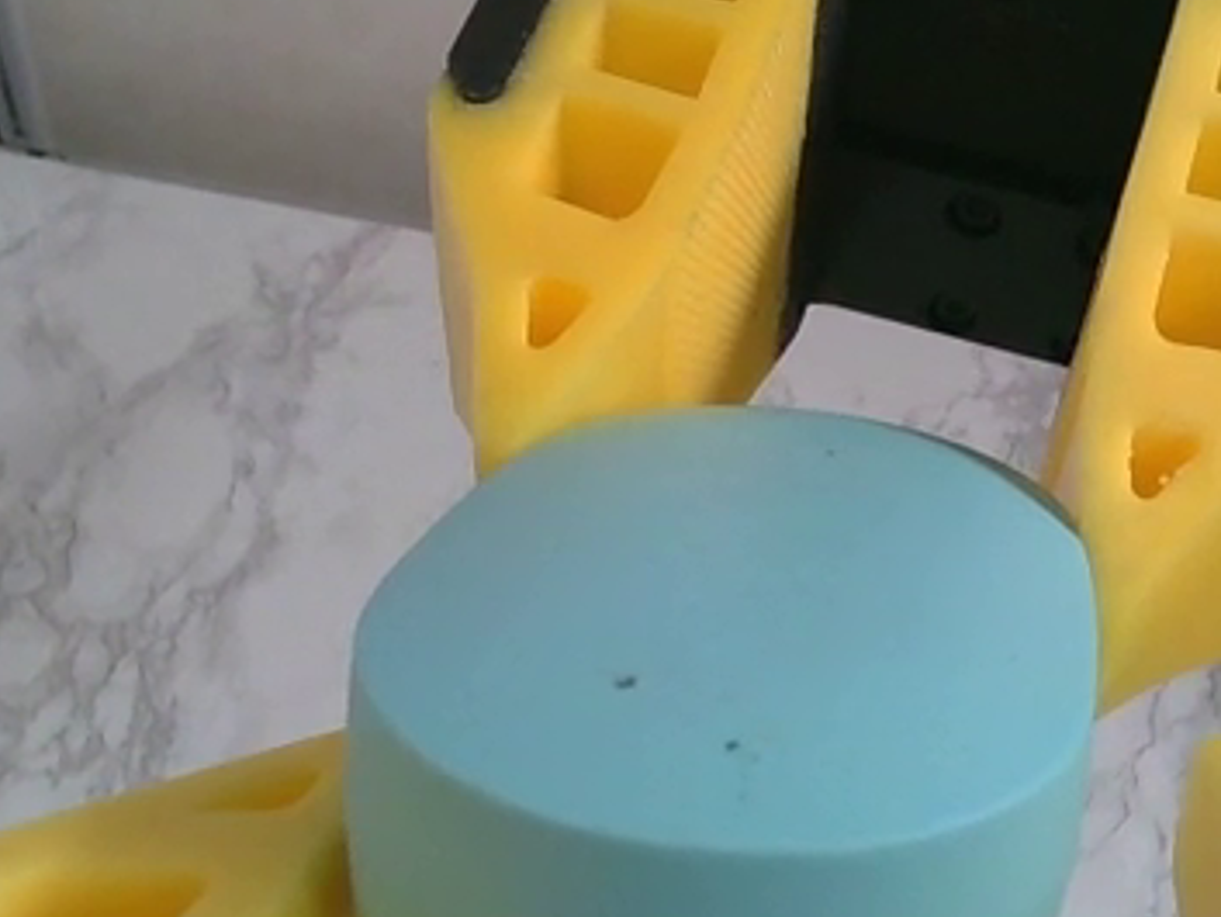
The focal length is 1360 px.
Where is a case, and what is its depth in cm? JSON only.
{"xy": [728, 842], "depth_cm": 5.4}
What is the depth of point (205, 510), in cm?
56.6
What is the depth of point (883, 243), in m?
0.167
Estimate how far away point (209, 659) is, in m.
0.512
